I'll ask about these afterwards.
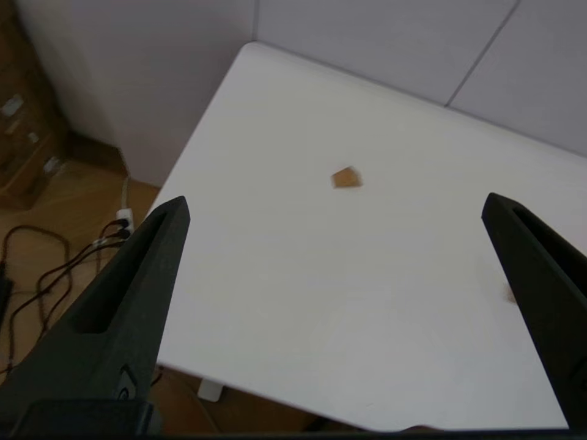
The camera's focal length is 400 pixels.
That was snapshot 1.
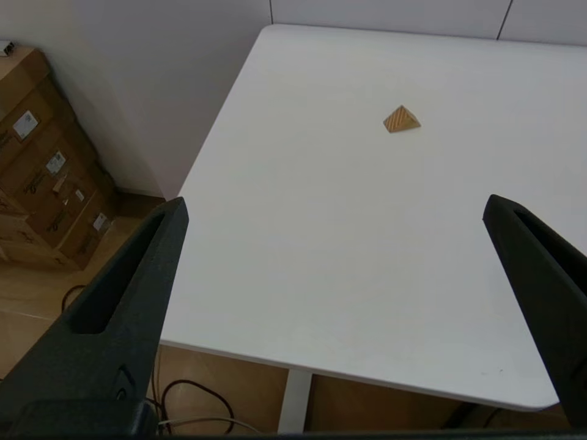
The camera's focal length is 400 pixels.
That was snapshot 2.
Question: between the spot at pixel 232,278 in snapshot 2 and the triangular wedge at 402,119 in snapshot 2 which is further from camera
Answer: triangular wedge at 402,119 in snapshot 2

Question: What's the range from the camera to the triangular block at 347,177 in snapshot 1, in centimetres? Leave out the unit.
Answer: 64.2

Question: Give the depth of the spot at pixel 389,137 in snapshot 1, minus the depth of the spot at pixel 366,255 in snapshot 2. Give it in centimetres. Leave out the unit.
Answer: 28.3

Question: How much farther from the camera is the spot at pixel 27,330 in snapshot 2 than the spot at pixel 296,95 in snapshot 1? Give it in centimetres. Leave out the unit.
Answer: 47.8

